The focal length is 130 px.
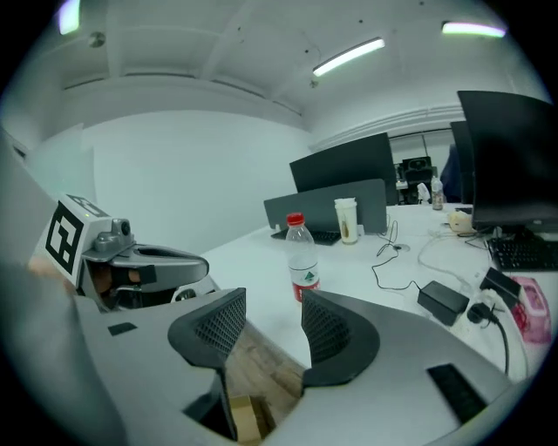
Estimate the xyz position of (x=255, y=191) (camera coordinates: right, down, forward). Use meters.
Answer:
(-0.339, -0.502, 1.968)

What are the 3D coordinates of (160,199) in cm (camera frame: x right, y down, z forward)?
(-127.0, -27.4, 115.8)

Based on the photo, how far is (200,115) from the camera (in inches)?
54.02

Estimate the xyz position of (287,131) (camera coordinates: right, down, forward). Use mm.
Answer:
(217, -1990, 2512)

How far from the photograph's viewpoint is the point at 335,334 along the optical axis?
6.2 cm

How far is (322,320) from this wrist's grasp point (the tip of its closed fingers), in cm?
5.0

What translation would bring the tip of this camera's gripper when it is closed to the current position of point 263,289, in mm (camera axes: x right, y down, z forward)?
(-37, 161, 297)

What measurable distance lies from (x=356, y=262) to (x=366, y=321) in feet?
1.406

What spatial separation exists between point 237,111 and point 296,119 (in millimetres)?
1777

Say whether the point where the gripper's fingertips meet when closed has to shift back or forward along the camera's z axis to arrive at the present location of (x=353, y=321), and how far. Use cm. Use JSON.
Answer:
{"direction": "back", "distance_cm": 5.3}

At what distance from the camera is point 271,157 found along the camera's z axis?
2.198 m

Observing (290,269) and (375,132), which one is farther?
(375,132)

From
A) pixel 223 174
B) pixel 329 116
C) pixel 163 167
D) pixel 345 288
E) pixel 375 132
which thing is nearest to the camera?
pixel 345 288

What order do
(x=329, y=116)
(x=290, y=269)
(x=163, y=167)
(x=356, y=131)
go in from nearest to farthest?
(x=290, y=269), (x=163, y=167), (x=356, y=131), (x=329, y=116)

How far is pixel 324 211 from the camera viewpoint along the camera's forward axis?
686mm

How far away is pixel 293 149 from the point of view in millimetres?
2602

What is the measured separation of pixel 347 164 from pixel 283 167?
193.3cm

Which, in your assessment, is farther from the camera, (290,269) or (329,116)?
(329,116)

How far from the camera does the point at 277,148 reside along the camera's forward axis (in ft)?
7.533

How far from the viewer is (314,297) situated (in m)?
0.089

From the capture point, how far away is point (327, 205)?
26.01 inches

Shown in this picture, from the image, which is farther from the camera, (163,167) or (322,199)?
(163,167)

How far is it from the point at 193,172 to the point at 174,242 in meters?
0.857

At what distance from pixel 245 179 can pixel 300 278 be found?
1.858 m

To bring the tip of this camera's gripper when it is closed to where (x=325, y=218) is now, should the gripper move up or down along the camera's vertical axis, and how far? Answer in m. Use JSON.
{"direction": "up", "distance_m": 0.085}

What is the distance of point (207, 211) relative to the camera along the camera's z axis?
4.963 ft

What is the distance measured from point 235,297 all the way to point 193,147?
6.276ft
